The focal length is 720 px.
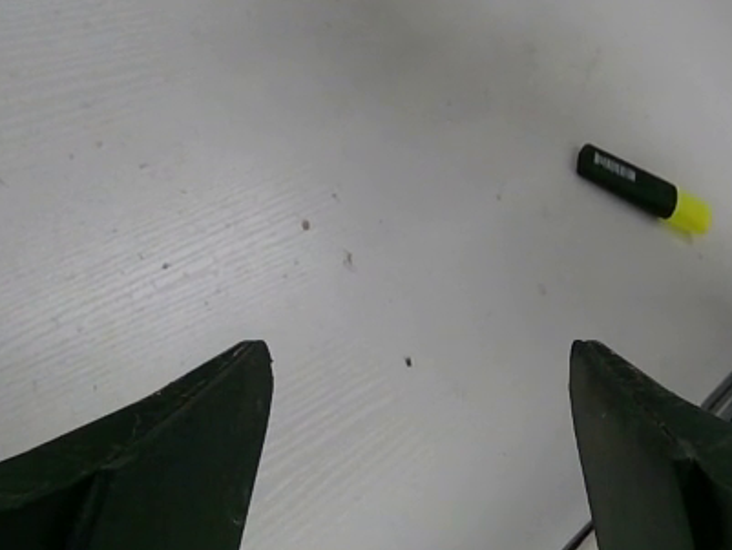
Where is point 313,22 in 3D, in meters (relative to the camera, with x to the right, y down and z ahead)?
(-0.029, -0.141, 0.404)

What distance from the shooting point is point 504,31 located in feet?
1.539

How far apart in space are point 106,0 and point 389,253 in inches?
7.19

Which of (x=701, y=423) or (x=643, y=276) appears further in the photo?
(x=643, y=276)

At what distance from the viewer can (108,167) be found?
1.078 feet

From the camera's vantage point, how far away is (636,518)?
93 millimetres

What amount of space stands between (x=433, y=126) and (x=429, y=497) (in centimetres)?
20.7

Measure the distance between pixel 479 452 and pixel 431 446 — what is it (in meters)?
0.027

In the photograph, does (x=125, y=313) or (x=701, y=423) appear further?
(x=125, y=313)

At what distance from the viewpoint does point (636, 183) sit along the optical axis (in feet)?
1.486

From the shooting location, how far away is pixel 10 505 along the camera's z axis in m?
0.070

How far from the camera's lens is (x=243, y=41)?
1.249 ft

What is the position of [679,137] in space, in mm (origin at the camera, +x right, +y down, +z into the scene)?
(235, -103, 513)

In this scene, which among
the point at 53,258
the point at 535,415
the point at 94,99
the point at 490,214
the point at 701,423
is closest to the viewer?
the point at 701,423

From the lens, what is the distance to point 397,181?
0.391 metres

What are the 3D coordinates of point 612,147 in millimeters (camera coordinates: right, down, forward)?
(170, -88, 477)

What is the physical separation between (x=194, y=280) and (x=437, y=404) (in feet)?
0.428

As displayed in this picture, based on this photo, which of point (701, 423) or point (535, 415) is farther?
point (535, 415)

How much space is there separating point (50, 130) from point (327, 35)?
158 millimetres

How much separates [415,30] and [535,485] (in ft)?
0.900

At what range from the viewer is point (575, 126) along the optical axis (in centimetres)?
46.8

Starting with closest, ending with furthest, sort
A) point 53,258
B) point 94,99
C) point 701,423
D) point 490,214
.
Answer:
point 701,423 < point 53,258 < point 94,99 < point 490,214

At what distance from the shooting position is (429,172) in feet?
1.321
